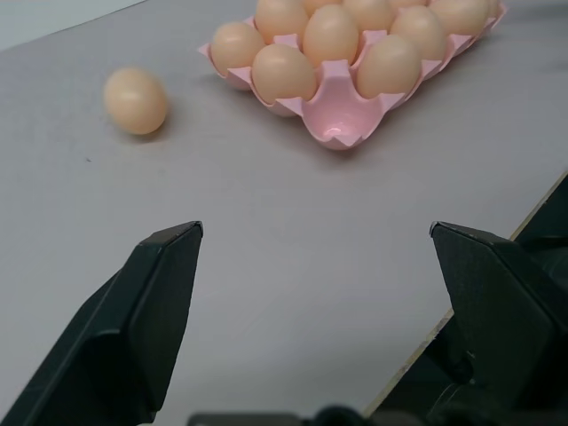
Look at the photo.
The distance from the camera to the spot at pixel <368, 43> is twenty-four centimetres.
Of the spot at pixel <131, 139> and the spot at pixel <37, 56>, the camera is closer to the spot at pixel <131, 139>.
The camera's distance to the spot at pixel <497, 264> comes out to seven centimetres.
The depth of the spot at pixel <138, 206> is twenty centimetres.
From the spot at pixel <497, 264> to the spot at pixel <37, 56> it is thirty-five centimetres.
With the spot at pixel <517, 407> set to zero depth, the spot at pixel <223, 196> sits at fourteen centimetres.
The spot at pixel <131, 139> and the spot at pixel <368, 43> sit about seventeen centimetres from each other.
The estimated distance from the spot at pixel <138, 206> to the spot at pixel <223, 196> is five centimetres.
